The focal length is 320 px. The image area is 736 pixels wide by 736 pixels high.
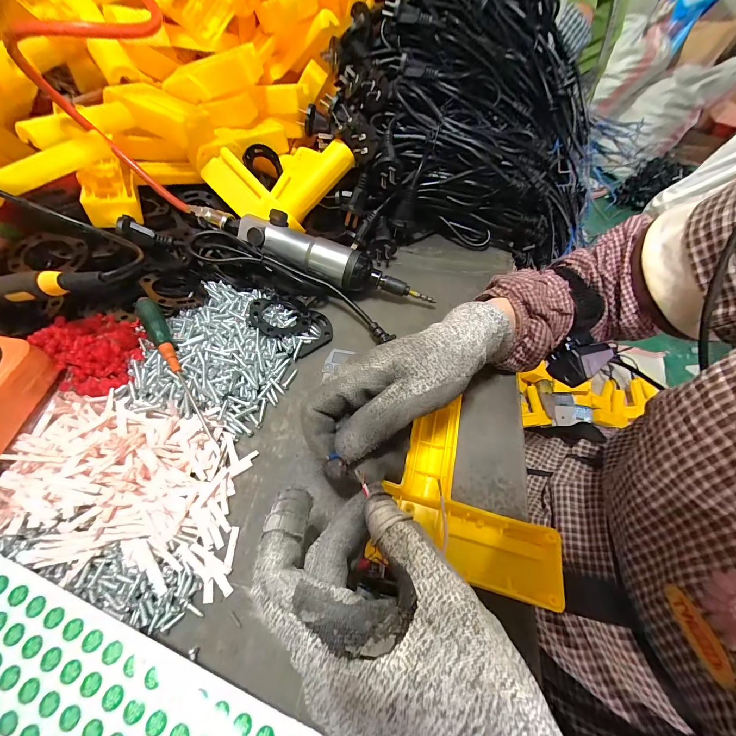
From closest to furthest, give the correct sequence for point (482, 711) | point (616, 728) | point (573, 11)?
point (482, 711)
point (616, 728)
point (573, 11)

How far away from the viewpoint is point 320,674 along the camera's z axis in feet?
0.357

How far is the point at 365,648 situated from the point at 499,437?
19.2cm

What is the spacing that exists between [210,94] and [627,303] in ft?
1.592

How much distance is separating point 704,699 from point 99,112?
70.1cm

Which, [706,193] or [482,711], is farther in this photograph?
[706,193]

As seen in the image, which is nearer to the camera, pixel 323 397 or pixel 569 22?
pixel 323 397

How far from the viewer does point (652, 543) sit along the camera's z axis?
231 mm

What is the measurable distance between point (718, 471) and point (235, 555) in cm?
30.0

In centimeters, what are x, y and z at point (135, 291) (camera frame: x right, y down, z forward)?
(-22.1, -7.3, 30.1)

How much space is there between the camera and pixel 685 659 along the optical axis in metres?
0.201

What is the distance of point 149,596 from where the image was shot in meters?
0.194

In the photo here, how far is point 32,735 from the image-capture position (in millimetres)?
153

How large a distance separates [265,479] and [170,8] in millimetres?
536

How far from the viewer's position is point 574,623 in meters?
0.301

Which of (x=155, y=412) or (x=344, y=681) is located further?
(x=155, y=412)

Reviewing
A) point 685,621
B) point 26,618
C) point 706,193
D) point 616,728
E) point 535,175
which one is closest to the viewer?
point 26,618

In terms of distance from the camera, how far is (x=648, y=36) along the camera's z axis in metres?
1.516

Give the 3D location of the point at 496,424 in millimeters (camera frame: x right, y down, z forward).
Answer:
(110, 49, 272)

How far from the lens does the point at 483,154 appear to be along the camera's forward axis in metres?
0.356

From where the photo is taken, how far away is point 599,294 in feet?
0.972

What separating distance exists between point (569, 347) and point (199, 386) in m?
0.334

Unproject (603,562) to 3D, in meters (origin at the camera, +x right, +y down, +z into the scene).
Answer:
(0.221, 0.183, 0.297)
